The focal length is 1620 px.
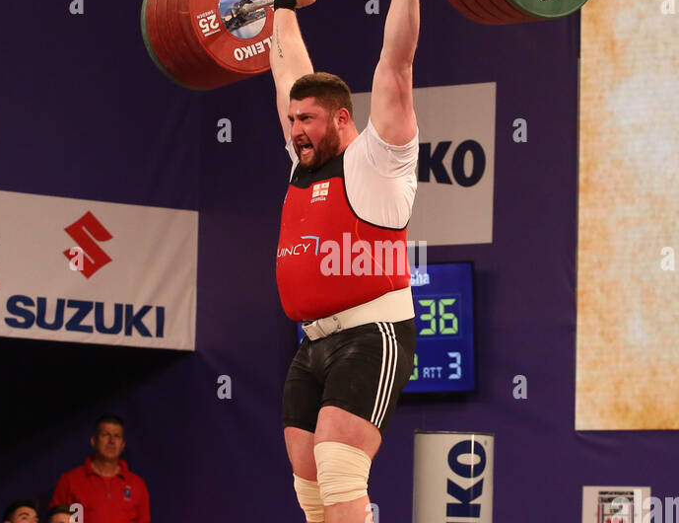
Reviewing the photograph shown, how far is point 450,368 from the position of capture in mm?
8415

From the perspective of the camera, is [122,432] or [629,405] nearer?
[629,405]

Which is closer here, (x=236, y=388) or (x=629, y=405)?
(x=629, y=405)

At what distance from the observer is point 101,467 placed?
9166 millimetres

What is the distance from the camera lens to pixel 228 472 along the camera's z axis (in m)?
9.28

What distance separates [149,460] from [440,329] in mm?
2158

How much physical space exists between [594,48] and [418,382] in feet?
6.38

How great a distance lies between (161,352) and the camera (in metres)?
9.58

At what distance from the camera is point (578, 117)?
8085mm

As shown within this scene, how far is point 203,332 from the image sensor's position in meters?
9.48

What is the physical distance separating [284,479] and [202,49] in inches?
187

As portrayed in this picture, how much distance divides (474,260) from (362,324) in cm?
497

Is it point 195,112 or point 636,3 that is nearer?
point 636,3

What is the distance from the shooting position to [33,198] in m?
8.79

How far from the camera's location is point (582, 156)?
26.3ft

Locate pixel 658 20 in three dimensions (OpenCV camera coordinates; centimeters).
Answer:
(154, -116, 782)

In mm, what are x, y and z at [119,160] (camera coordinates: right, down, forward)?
(-1245, -572, 9219)

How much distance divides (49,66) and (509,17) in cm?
524

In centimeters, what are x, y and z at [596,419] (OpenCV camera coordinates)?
(127, 78, 793)

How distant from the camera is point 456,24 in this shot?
8730 millimetres

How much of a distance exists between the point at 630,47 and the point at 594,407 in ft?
5.79
